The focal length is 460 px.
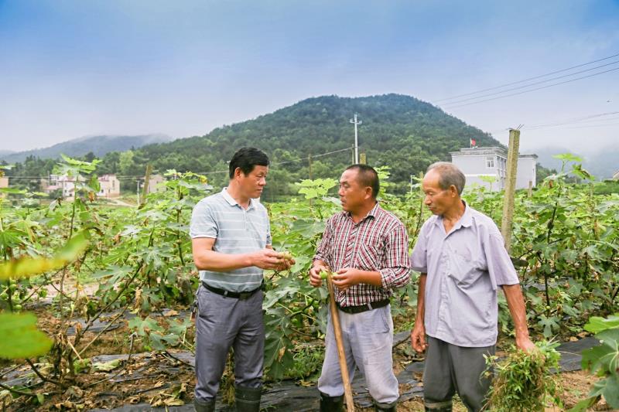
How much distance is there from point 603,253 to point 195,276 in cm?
395

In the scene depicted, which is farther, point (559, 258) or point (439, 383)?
point (559, 258)

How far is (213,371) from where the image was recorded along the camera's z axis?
9.09 feet

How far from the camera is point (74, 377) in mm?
3389

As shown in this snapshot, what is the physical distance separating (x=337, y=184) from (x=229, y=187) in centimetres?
112

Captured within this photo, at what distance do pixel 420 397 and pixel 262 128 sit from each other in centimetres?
5214

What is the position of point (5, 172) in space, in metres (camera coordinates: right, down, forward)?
(-1.86, -0.20, 2.79)

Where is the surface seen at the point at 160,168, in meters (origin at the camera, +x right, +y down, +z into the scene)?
(-12.75, -3.18, 39.19)

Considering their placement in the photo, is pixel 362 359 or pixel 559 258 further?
pixel 559 258

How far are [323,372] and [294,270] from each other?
66 centimetres

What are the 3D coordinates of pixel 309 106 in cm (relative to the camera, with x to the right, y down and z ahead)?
(-6, -1566, 7181)

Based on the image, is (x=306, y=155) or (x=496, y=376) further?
(x=306, y=155)

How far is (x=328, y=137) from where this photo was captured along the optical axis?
52.1 metres

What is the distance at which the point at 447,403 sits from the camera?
8.36ft

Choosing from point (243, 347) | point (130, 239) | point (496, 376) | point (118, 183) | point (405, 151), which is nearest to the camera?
point (496, 376)

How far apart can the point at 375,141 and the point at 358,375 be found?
4807cm

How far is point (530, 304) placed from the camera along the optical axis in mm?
4863

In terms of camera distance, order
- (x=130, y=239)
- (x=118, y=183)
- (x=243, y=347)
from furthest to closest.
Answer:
(x=118, y=183)
(x=130, y=239)
(x=243, y=347)

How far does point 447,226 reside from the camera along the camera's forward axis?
8.43 feet

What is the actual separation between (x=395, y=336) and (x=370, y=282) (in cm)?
223

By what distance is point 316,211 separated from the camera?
11.1 ft

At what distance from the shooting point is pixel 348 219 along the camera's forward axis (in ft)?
9.23

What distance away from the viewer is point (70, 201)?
3.43 m
